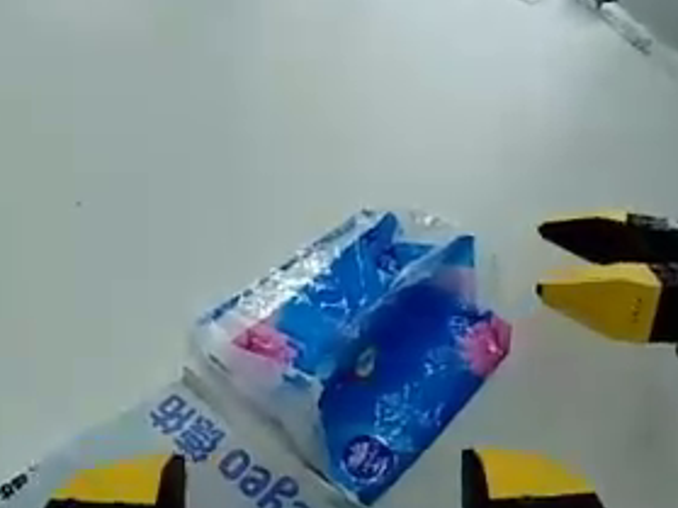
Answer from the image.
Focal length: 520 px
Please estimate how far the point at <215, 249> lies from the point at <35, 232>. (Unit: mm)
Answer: 91 mm
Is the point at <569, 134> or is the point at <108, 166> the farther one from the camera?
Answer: The point at <569, 134>
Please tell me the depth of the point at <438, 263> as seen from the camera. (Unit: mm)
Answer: 247 mm
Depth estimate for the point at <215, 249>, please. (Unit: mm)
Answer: 247 mm
